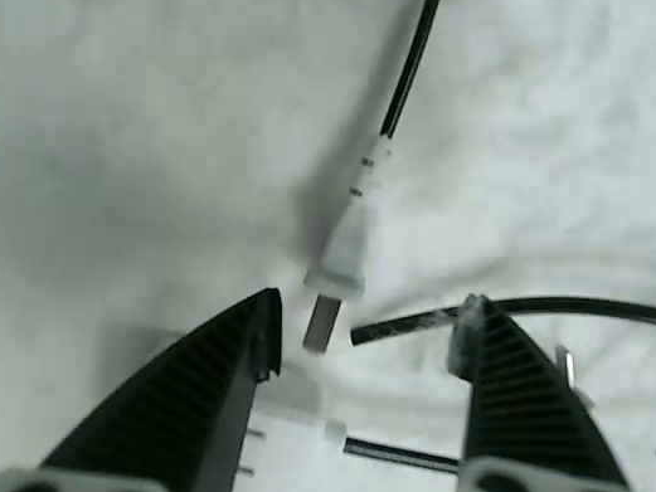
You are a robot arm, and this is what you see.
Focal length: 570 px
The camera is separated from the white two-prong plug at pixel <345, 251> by 151 millimetres.
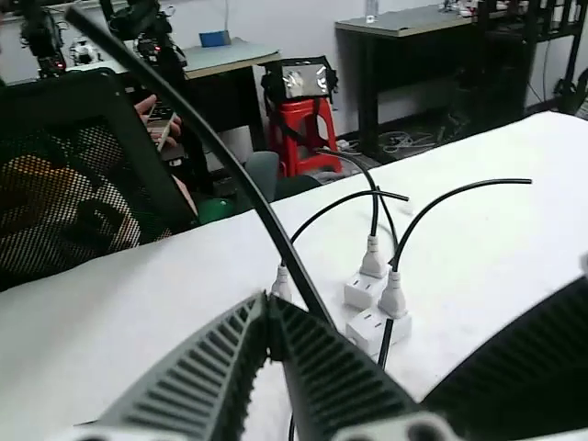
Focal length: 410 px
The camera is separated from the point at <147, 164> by 502 millimetres.
